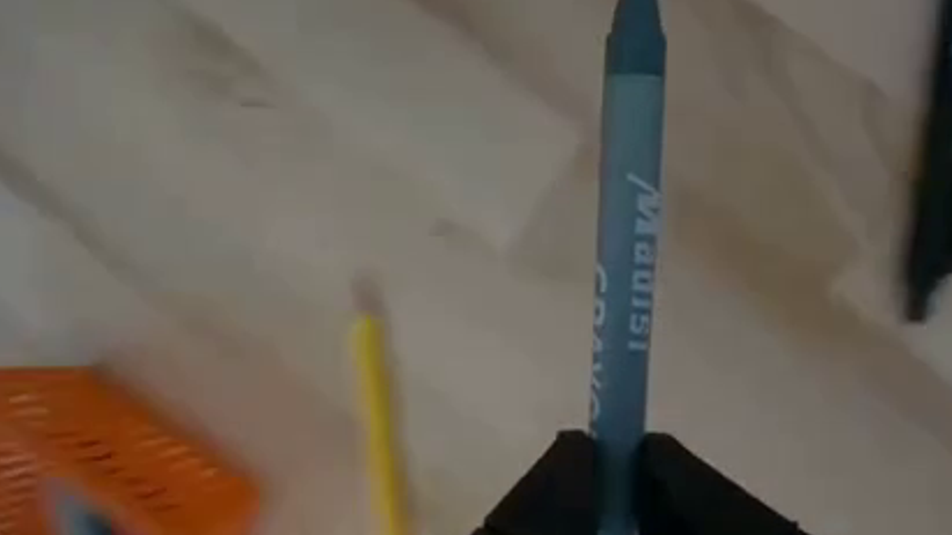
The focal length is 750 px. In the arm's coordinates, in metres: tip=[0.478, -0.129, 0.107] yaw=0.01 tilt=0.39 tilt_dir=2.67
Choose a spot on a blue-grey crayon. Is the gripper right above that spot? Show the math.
Blue-grey crayon: pixel (626, 225)
Spot straight below the gripper: (730, 347)
Offset right in the picture ≈ 0.000 m
Offset up in the picture ≈ 0.036 m
Picture right, in the arm's axes = (cos(yaw), sin(yaw)) = (cos(0.01), sin(0.01)) = (1.000, 0.010)
Picture up, in the arm's axes = (-sin(yaw), cos(yaw)) = (-0.010, 1.000)
Move = offset right × picture right + offset up × picture up = 0.000 × (1.000, 0.010) + 0.036 × (-0.010, 1.000) = (0.000, 0.036) m
New position = tip + move = (0.478, -0.129) + (0.000, 0.036) = (0.478, -0.093) m
Distance to move = √(0.000² + 0.036²) = 0.036 m
Lined up (within 0.02 m)? 0.036 ≥ 0.02, so no
